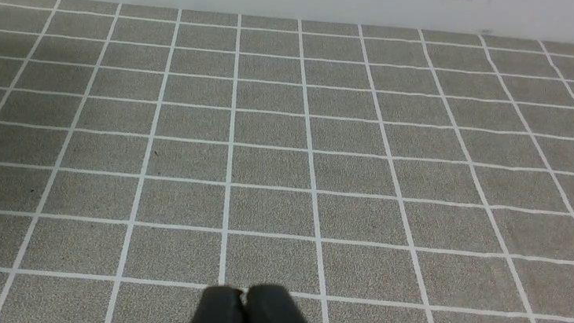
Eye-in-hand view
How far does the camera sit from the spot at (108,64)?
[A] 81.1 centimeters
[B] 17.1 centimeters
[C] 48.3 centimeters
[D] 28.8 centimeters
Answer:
[C]
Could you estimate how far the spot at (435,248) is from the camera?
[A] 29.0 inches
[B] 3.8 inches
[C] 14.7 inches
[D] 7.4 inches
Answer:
[C]
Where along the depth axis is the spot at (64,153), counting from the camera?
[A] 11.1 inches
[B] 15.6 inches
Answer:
[B]
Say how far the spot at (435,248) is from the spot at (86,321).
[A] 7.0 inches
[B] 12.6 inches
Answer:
[A]
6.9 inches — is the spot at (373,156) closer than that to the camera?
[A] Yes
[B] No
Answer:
[B]
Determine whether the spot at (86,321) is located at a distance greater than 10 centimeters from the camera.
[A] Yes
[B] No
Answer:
[A]
